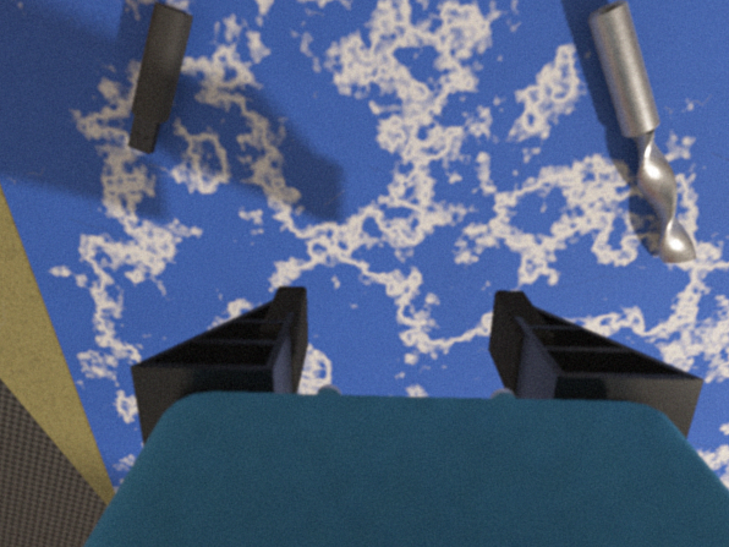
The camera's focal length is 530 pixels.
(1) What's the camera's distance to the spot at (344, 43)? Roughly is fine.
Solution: 18 centimeters
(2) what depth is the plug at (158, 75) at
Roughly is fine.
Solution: 18 centimeters
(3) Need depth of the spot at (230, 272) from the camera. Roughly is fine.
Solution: 22 centimeters
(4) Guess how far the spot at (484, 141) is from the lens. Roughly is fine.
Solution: 20 centimeters
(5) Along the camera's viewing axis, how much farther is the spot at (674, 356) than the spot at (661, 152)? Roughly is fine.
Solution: 4 centimeters
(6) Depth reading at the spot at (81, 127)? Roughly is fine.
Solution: 20 centimeters
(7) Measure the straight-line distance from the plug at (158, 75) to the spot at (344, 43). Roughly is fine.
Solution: 6 centimeters
